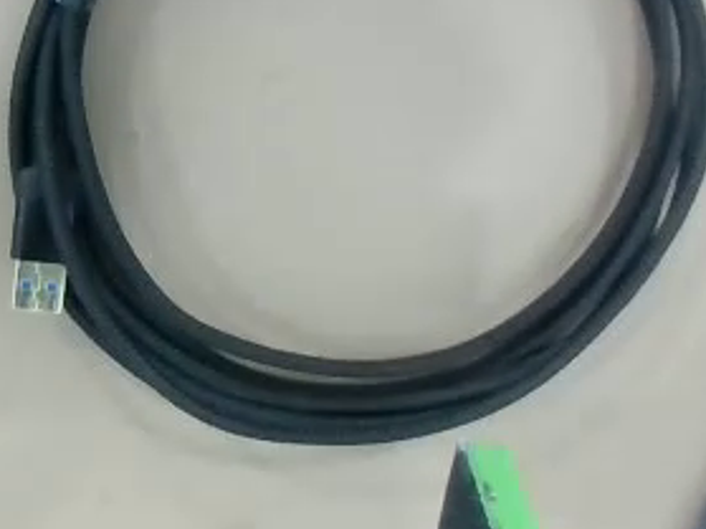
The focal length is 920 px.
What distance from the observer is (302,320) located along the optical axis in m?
0.227

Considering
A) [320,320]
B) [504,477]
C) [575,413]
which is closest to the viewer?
[504,477]

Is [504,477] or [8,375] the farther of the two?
[8,375]

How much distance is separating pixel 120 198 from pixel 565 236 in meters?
0.113

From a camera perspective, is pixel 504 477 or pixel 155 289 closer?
pixel 504 477

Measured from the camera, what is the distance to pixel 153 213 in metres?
0.213

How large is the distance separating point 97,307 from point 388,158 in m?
0.077

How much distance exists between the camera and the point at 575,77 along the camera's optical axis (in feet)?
0.731

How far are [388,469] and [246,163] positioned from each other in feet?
0.302

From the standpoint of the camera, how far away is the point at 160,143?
208mm

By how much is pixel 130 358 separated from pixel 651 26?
152 millimetres

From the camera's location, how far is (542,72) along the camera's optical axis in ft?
0.724

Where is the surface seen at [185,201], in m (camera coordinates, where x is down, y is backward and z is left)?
(-0.015, -0.213, 0.039)

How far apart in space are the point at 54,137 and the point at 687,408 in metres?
0.191

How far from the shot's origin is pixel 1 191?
204mm

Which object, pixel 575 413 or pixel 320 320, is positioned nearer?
pixel 320 320

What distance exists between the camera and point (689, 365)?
0.256 meters

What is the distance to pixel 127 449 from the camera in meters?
0.229

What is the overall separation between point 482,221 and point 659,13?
6.9 cm

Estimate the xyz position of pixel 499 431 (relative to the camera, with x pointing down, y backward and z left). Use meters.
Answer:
(0.045, -0.249, -0.041)

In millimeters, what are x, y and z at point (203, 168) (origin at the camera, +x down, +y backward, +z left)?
(-22, -212, 35)

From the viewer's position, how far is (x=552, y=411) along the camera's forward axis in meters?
0.250

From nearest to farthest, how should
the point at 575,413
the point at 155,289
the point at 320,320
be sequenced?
the point at 155,289, the point at 320,320, the point at 575,413
